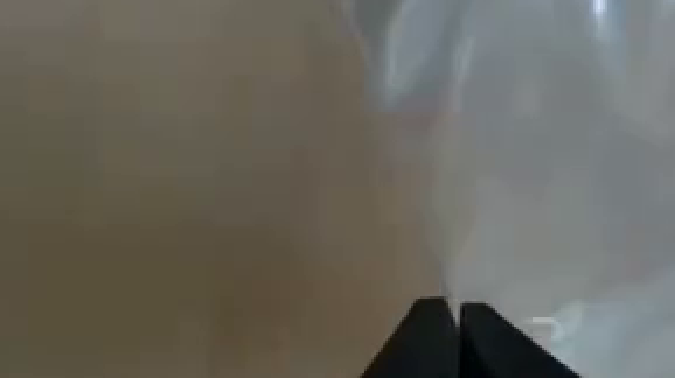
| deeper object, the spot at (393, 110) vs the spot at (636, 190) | the spot at (636, 190) |
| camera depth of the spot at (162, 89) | 0.120 m |
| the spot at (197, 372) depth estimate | 0.125 m |
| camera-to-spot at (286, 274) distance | 0.130 m |
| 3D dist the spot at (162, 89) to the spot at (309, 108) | 0.024 m |
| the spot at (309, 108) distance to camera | 0.129 m |
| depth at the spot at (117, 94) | 0.117 m |
